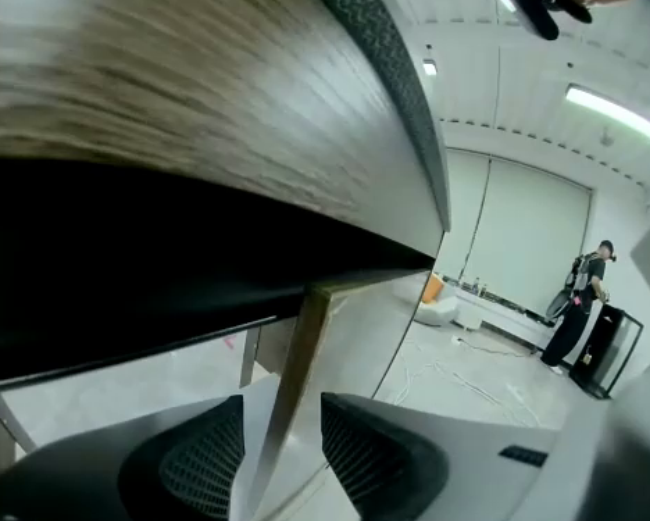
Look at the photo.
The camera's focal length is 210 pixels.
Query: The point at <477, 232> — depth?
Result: The range from the camera to the point at <477, 232> is 3.092 m.
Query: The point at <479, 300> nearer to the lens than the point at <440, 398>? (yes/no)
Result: No.
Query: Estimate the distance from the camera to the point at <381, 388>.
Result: From the viewpoint of this photo, the point at <381, 388> is 0.977 m away.
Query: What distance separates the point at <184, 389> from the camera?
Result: The point at <184, 389> lies at roughly 0.593 m from the camera.
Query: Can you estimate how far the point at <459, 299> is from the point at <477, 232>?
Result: The Euclidean distance from the point at <477, 232> to the point at <459, 299> measures 1.241 m.
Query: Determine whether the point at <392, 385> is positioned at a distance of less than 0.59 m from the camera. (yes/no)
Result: No.
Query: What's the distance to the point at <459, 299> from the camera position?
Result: From the viewpoint of this photo, the point at <459, 299> is 2.590 m away.
